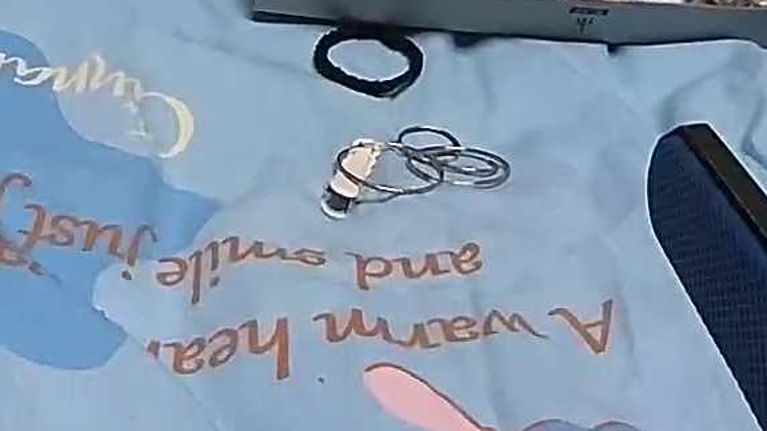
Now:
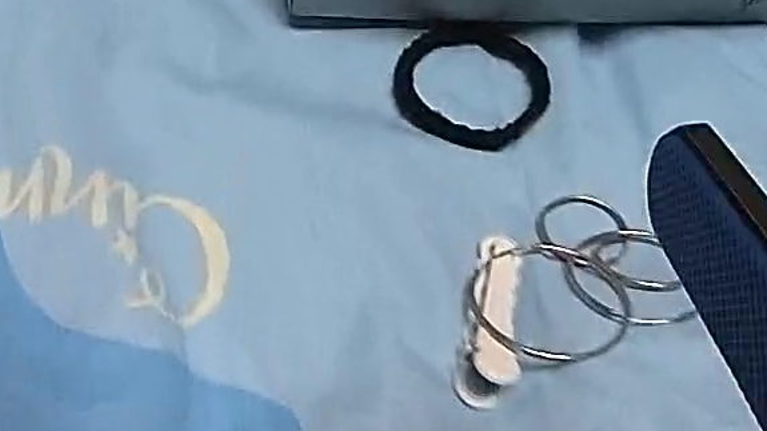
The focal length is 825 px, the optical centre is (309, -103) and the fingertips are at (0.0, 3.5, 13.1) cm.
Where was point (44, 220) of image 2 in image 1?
[85, 91]
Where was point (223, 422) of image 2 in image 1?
[176, 207]
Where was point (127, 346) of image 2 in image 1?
[126, 153]
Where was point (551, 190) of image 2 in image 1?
[411, 122]
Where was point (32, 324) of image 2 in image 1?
[70, 139]
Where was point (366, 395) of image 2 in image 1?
[263, 195]
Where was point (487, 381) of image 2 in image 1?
[340, 196]
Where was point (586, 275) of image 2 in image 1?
[419, 162]
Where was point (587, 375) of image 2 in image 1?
[406, 204]
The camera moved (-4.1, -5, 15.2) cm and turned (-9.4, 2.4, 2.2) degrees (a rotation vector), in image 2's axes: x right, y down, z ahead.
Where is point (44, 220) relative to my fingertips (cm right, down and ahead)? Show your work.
Same point in image 1: (85, 91)
Lens distortion: noticeable, but triangulation still works here
Corrected for the turn = (85, 91) rotated by (9.4, -2.4, -2.2) degrees = (59, -37)
Disparity in y = -37 − 220 = -257 px
Pixels from centre = -37 − (-103) = 66 px
Depth = (focal length × move down − pixels from centre × move ahead) ÷ disparity = (825 × (-5) − 66 × 15.2) ÷ (-257) = (-4125 − 1003.2) ÷ (-257) = -5128.2 ÷ (-257) = 20.0 cm
Right of the camera ≈ -7.0 cm
Down from the camera ≈ 8.6 cm
Offset = (right, down, depth) − fingertips = (-7.0, 8.6, 20.0) − (0.0, 3.5, 13.1) = (-7.0, 5.1, 6.9) cm
Would the fingertips close on that exact spot? no
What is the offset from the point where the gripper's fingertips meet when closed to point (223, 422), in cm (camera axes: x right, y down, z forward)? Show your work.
Same point in image 1: (176, 207)
Lens distortion: too large to triangulate
Depth ≈ 15.9 cm
Right of the camera ≈ -1.9 cm
Down from the camera ≈ 11.9 cm
Offset = (right, down, depth) − fingertips = (-1.9, 11.9, 15.9) − (0.0, 3.5, 13.1) = (-1.9, 8.4, 2.8) cm
Would the fingertips close on that exact spot? no
